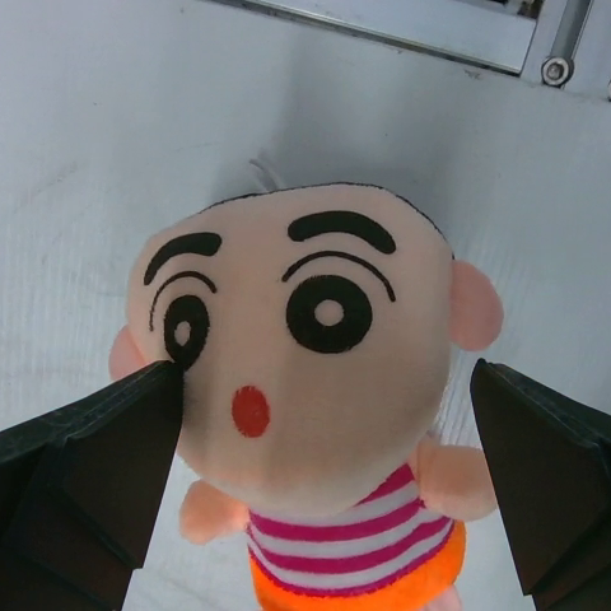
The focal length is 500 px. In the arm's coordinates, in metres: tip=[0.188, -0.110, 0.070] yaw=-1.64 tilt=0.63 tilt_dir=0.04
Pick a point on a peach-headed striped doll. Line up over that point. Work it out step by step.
Peach-headed striped doll: at (311, 308)
Spot straight below the gripper: (319, 366)
Offset right in the image ≈ -0.001 m
Offset up in the image ≈ 0.021 m
Image right, in the arm's axes = (cos(yaw), sin(yaw)) = (cos(-1.64), sin(-1.64)) = (-0.069, -0.998)
Image up, in the arm's axes = (-sin(yaw), cos(yaw)) = (0.998, -0.069)
Move = offset right × image right + offset up × image up = -0.001 × (-0.069, -0.998) + 0.021 × (0.998, -0.069) = (0.021, 0.000) m
Target = tip + move = (0.188, -0.110) + (0.021, 0.000) = (0.209, -0.110) m
Length of the move = √(0.021² + 0.000²) = 0.021 m
Already lined up (within 0.02 m)? 0.021 ≥ 0.02, so no
